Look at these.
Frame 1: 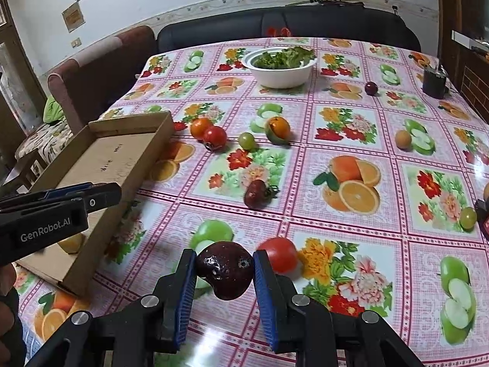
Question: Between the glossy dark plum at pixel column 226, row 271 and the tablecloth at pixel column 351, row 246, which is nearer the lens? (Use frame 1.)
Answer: glossy dark plum

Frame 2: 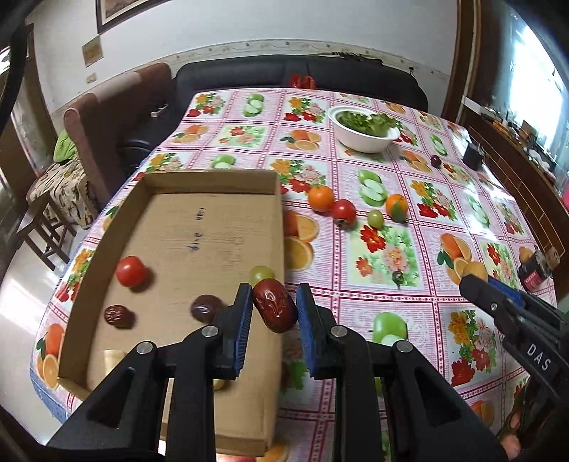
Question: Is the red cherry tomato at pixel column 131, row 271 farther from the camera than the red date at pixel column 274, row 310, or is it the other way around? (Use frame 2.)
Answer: red cherry tomato

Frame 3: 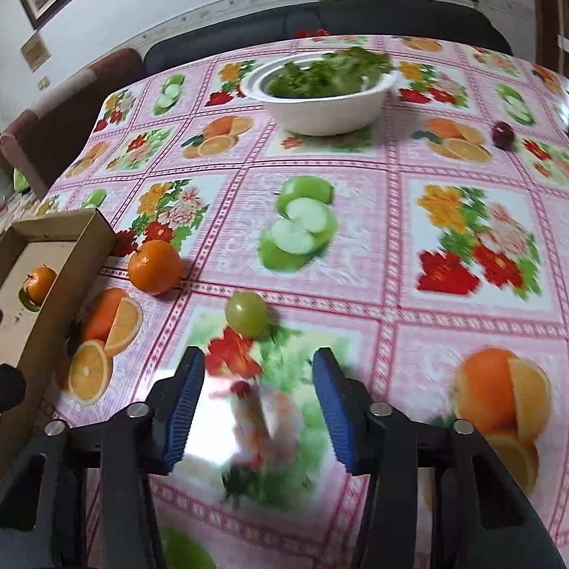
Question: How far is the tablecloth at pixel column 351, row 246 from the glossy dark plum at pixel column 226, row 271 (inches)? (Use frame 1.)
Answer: 5.4

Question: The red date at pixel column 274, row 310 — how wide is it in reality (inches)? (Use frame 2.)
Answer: 0.8

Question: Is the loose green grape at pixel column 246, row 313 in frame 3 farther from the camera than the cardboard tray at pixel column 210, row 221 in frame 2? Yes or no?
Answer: No.

